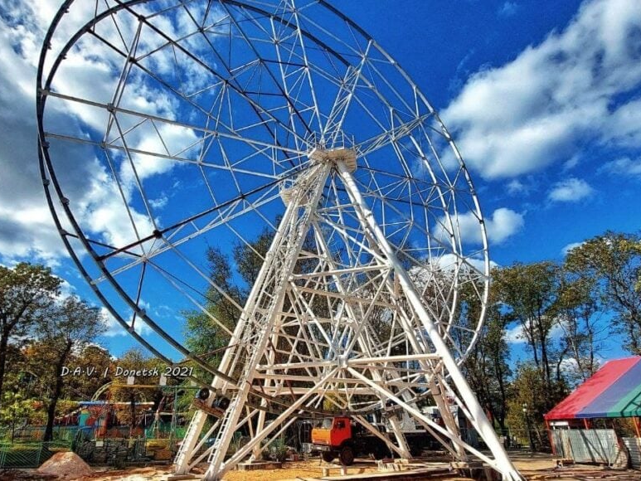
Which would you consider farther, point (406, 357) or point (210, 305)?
point (210, 305)

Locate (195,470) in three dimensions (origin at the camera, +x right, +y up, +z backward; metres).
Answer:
(-4.52, -8.30, -16.83)

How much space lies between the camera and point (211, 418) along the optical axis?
32711 mm

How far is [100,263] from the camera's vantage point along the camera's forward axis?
33.3 feet

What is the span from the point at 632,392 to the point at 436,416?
1251 centimetres

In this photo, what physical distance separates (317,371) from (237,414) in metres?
7.17

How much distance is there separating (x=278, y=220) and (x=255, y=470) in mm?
19217

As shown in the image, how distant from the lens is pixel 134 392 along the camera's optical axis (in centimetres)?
4582

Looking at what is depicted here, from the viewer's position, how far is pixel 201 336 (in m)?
39.4

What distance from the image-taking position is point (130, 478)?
15.8 meters

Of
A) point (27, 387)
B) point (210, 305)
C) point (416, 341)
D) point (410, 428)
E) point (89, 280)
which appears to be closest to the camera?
point (89, 280)

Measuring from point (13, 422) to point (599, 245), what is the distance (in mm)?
45079

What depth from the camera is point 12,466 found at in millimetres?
22441

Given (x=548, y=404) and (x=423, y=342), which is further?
(x=548, y=404)

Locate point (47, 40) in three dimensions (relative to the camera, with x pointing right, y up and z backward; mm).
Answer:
(-5883, 4316, -10016)

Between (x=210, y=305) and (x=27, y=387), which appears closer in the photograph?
(x=27, y=387)

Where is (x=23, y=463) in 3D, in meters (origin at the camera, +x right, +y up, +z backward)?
(-14.60, -10.99, -22.82)

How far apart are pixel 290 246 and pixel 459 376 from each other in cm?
708

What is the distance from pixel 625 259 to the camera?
33.1 m

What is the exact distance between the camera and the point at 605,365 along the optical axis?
22.9 meters

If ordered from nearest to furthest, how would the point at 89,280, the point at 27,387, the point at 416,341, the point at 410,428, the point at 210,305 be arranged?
the point at 89,280, the point at 416,341, the point at 410,428, the point at 27,387, the point at 210,305

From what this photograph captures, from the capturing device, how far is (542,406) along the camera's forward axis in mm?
42806

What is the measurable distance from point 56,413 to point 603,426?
149ft
